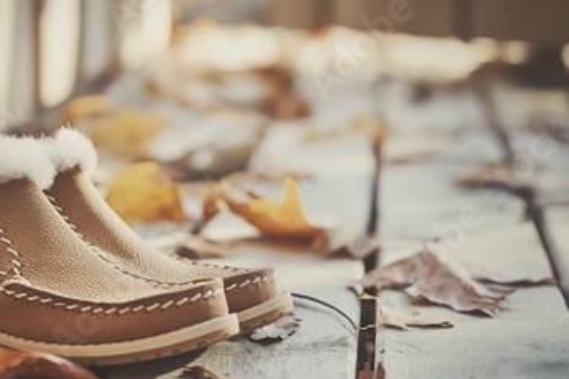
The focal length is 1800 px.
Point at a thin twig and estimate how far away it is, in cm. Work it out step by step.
Location: (328, 305)
Endpoints: (291, 293), (372, 326)
Size in the image = sqrt((372 - 291)^2 + (326 - 293)^2) = 87 px
Actual size ≈ 6.6 cm
Distance from the camera = focal length * actual size / size in the image = 1800 * 6.6 / 87 = 136.6 cm
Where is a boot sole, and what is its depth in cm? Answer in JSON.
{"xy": [71, 352], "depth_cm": 123.9}
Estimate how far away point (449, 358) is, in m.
1.28
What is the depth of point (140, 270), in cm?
133.4
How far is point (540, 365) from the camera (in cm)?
127.0
